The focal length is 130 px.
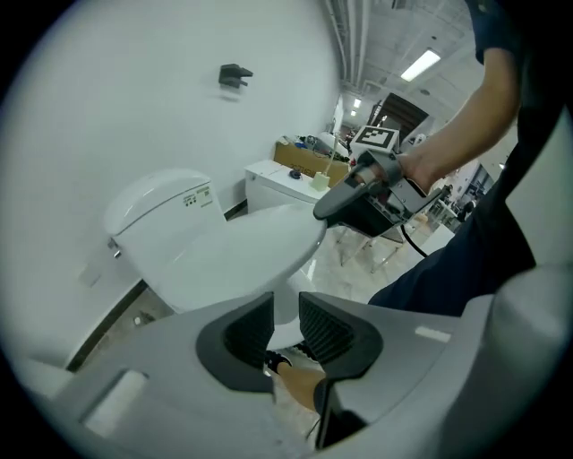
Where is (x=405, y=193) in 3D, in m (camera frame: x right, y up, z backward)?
(0.157, 0.045, -0.140)

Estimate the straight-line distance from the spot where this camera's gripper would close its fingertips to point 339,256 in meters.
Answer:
1.184

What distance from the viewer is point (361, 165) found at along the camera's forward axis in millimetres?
171

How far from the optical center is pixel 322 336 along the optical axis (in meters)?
0.076

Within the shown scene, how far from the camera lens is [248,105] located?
745mm

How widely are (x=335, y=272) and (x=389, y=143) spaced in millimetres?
1037

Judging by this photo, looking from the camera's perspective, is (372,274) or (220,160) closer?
(220,160)

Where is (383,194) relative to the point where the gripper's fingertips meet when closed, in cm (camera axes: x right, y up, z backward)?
(13.9, 10.3, -6.2)

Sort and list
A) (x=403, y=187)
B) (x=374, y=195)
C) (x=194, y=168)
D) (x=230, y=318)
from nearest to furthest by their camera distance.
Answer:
1. (x=230, y=318)
2. (x=403, y=187)
3. (x=374, y=195)
4. (x=194, y=168)

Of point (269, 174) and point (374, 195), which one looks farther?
point (269, 174)

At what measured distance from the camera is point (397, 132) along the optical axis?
14.5cm

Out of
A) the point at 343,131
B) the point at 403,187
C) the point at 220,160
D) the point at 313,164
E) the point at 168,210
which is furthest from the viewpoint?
the point at 343,131

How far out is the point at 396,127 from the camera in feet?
8.178

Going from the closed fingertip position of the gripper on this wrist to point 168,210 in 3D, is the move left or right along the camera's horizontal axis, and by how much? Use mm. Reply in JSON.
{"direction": "left", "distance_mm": 370}

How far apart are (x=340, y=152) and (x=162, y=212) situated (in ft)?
5.369

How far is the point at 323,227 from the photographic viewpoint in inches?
7.35

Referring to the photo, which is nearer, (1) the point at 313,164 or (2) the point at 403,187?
(2) the point at 403,187

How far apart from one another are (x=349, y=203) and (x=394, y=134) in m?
0.135

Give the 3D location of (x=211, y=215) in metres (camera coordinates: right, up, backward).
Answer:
(-0.302, 0.048, -0.513)

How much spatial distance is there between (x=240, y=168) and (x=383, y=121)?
4.229 metres

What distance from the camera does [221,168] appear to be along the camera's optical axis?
2.824 feet

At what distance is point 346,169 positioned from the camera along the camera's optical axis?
1.283 meters

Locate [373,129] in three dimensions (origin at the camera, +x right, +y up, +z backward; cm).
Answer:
(14.5, 16.0, -16.9)

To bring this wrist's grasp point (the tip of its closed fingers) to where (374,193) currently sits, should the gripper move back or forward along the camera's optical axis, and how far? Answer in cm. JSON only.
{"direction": "forward", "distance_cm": 7.0}

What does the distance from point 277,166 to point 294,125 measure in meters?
0.938

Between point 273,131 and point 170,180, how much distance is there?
1.233m

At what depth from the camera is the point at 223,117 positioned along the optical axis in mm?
641
